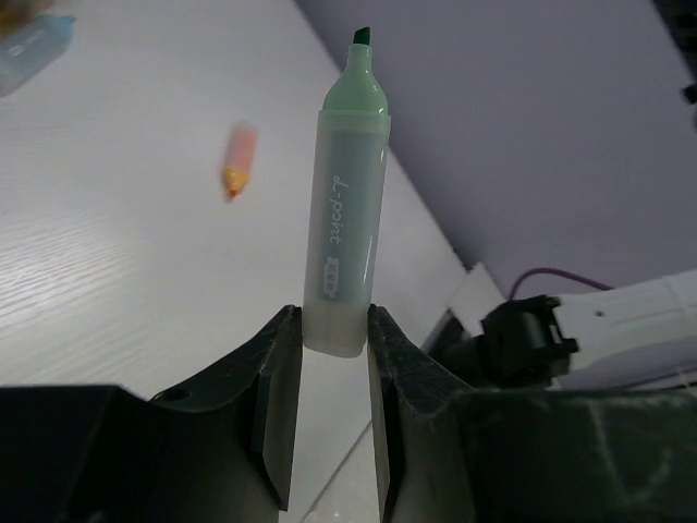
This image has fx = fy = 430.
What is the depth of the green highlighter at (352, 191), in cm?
13.3
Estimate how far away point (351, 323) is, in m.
0.138
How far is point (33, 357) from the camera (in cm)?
22.6
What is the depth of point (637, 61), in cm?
54.7
